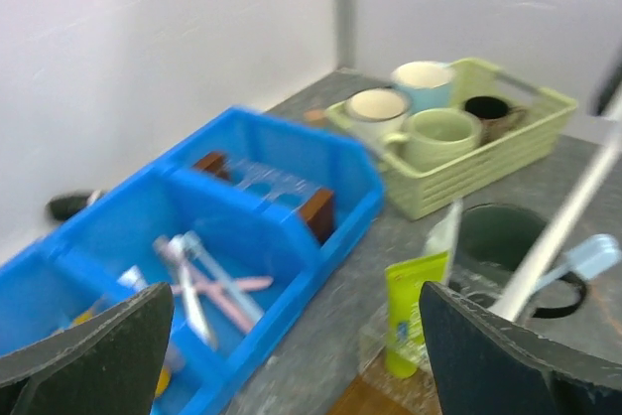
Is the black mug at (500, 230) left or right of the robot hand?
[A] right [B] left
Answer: A
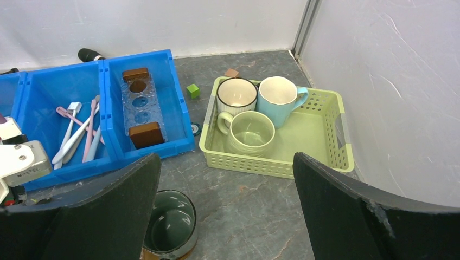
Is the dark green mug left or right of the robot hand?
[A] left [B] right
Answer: A
